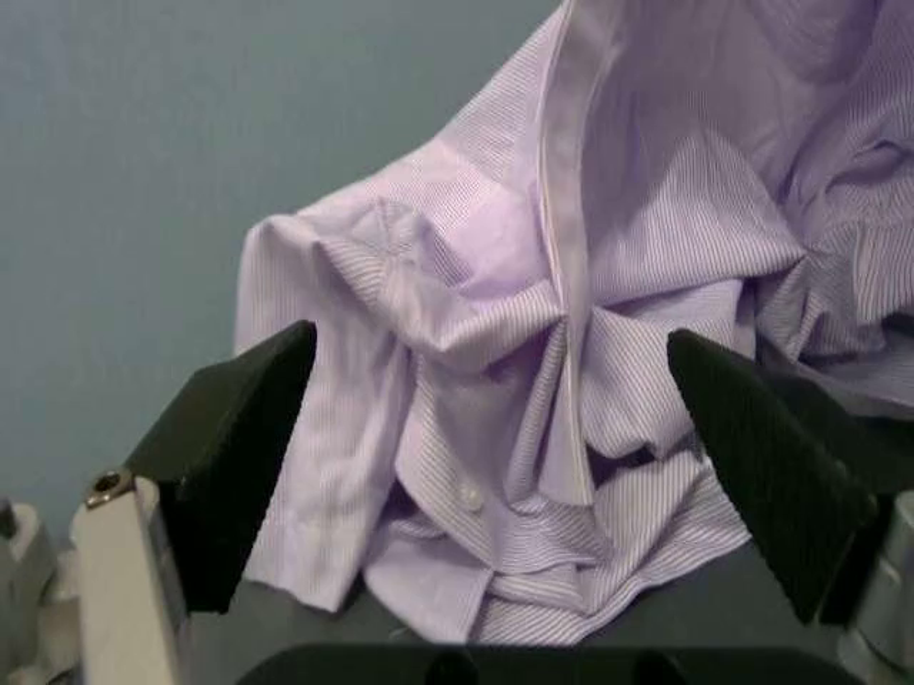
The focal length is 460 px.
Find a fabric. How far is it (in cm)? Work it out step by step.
Location: (674, 164)
Edges: (237, 321), (881, 321)
Apparent size = 881 - 237 = 644 px
Real size: about 32.6 cm
Distance = focal length * real size / apparent size = 460 * 32.6 / 644 = 23.3 cm
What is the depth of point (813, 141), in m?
0.258
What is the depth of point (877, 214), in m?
0.236
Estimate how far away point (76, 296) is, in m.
0.390
